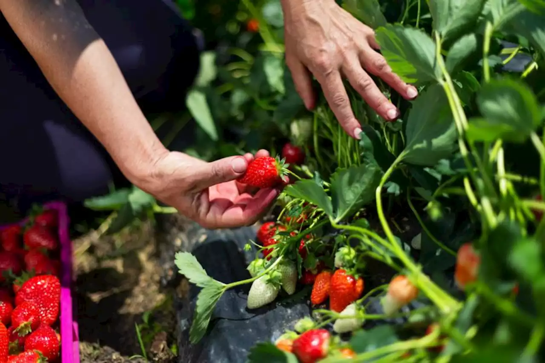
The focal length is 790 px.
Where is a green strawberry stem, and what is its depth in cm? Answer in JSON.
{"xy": [406, 260], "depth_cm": 66.8}
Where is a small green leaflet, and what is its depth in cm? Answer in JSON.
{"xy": [430, 128], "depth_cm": 75.9}
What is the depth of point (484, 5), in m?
0.788
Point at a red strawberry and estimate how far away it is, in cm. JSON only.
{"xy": [264, 172], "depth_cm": 85.1}
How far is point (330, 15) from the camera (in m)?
0.916
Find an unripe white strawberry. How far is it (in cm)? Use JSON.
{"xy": [398, 294], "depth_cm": 67.1}
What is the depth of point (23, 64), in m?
1.083
